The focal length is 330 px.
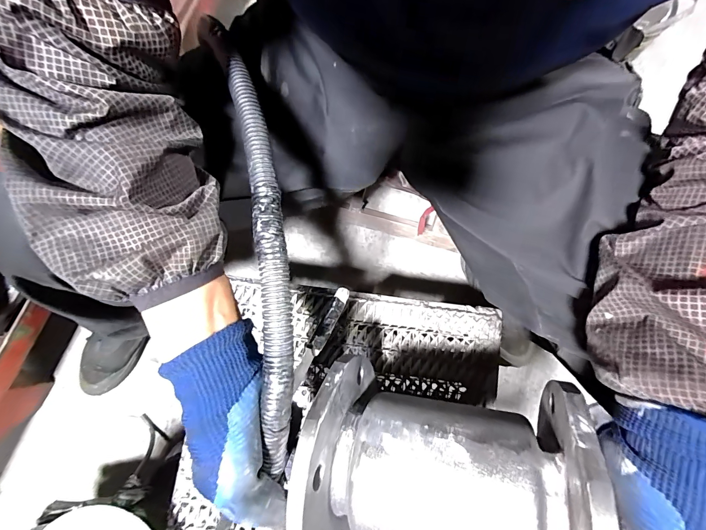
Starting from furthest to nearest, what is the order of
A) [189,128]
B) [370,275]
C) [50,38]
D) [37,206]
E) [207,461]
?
1. [370,275]
2. [189,128]
3. [207,461]
4. [37,206]
5. [50,38]

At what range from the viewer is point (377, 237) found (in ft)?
2.228

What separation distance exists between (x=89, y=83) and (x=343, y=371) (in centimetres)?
26.1

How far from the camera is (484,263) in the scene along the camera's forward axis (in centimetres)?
37.1

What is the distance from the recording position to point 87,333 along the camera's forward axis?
66.7cm

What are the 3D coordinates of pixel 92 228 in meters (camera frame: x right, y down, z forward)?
(-0.157, -0.022, 0.201)

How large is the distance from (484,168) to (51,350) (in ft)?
2.552

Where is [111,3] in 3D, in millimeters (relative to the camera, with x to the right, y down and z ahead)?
(-121, -131, 167)

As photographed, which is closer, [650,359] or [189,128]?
[650,359]

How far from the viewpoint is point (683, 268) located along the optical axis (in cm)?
19.4

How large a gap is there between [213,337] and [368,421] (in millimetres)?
145

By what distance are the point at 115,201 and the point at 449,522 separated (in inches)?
11.45

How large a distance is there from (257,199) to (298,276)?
0.442 meters

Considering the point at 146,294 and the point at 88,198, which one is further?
the point at 146,294

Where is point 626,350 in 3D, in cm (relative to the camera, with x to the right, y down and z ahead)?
(16.0, 5.0, 19.4)

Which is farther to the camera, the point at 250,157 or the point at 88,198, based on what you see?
the point at 250,157

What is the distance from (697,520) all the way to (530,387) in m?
0.524

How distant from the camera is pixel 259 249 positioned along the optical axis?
22.5 cm

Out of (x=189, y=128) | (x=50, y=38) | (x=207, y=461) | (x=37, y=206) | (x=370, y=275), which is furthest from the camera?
(x=370, y=275)

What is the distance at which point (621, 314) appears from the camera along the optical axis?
210 mm

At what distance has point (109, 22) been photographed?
164mm

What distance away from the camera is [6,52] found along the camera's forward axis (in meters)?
0.161

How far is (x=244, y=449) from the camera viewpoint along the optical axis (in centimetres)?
20.8
